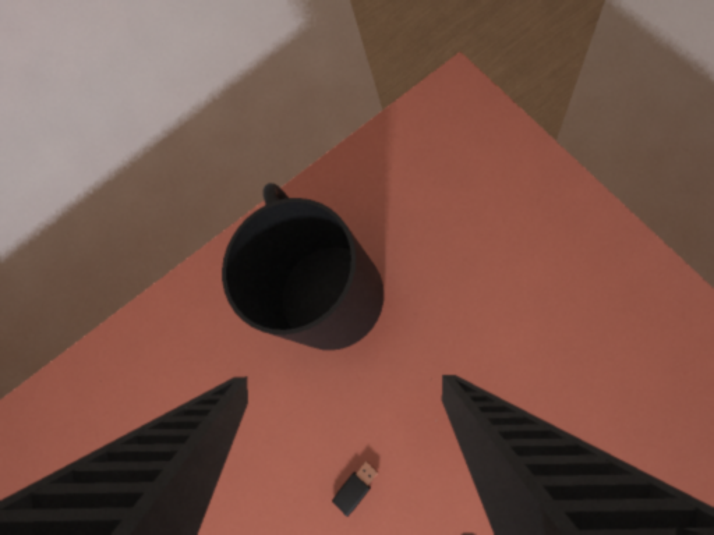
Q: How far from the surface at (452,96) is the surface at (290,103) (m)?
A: It's about 0.377 m.
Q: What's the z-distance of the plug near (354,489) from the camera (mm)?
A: Its depth is about 340 mm.
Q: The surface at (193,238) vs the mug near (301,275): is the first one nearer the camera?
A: no
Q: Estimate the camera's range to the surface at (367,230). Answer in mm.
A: Roughly 401 mm.
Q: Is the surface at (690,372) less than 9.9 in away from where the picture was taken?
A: no
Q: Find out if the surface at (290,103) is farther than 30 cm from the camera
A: yes
